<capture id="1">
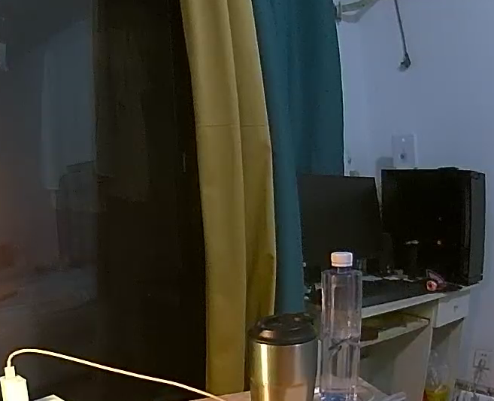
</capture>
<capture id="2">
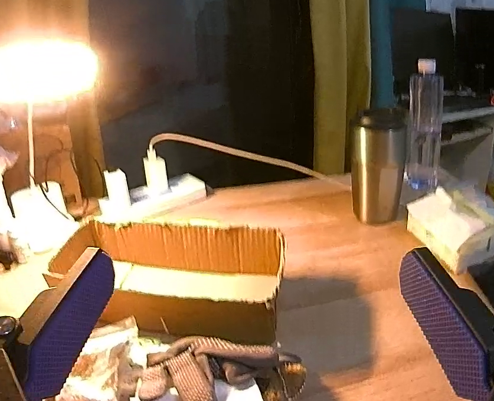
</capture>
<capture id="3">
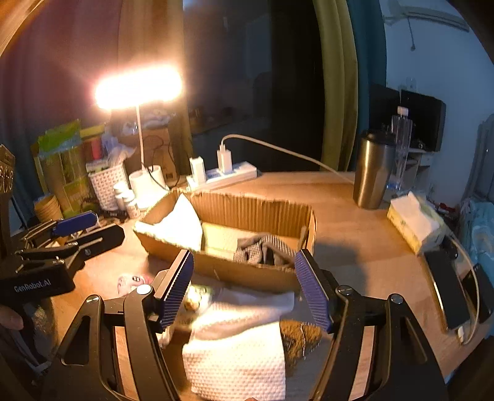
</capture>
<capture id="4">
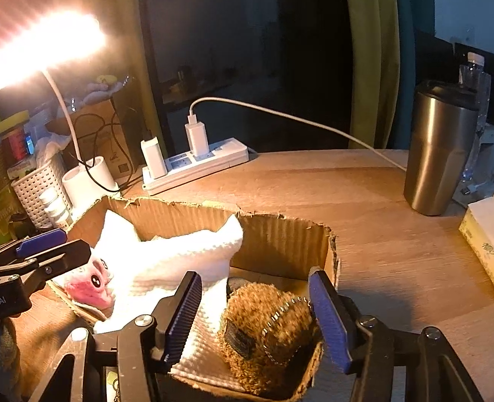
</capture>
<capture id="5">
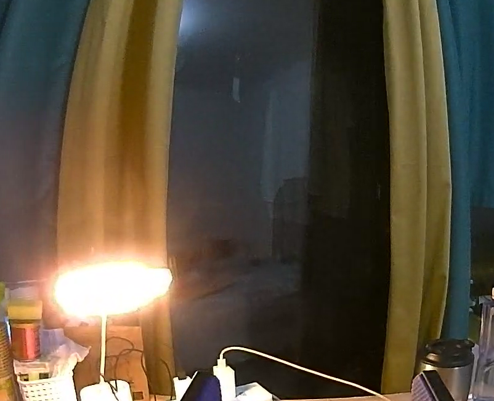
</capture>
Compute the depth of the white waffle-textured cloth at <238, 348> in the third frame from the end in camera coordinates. The camera is 14 centimeters from the white waffle-textured cloth at <238, 348> in the third frame from the end.
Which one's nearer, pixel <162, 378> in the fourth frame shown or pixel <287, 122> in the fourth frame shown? The closer one is pixel <162, 378> in the fourth frame shown.
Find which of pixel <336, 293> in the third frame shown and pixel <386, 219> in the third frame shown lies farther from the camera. Probably pixel <386, 219> in the third frame shown.
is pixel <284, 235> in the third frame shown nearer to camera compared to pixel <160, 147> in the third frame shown Yes
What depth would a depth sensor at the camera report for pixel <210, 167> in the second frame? Somewhere near 106 centimeters.
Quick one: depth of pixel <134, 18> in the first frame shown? I'd say 135 centimeters.
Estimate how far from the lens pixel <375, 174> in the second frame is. I'd say 49 centimeters.
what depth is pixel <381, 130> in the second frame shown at 46 centimeters from the camera.
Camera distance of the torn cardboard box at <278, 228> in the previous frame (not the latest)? 18 centimeters.
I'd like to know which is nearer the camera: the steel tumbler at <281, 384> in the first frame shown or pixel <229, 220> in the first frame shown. Should be the steel tumbler at <281, 384> in the first frame shown.
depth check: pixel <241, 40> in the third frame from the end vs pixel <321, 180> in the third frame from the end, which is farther Pixel <241, 40> in the third frame from the end is further away.
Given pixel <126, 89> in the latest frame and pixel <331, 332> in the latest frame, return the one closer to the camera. Pixel <126, 89> in the latest frame is closest.
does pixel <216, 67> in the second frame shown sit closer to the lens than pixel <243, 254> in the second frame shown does No
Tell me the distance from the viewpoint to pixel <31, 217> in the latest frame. Looks like 76 centimeters.
